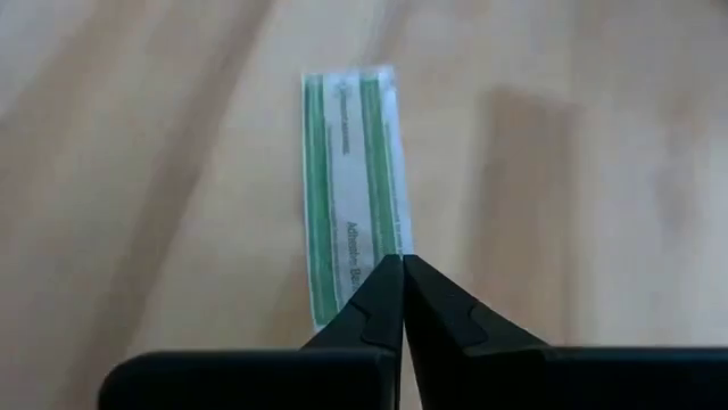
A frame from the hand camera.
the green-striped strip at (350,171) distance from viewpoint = 12.6 cm
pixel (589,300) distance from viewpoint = 12.1 cm
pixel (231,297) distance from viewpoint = 11.0 cm
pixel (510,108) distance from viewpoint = 14.2 cm
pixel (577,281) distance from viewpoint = 12.2 cm
